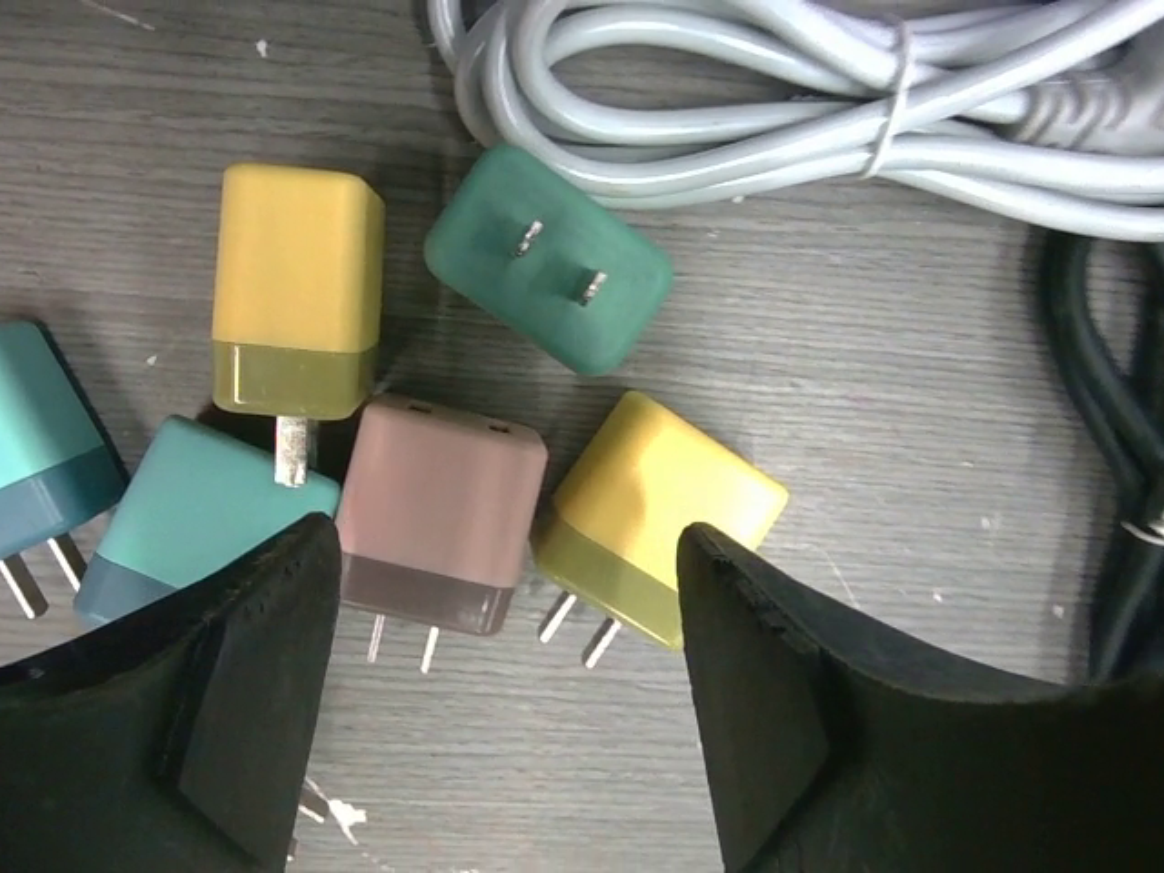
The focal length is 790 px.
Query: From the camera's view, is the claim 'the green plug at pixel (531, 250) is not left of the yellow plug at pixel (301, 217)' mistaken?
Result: no
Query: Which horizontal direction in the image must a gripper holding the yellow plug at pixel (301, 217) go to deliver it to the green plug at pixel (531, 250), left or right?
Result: right
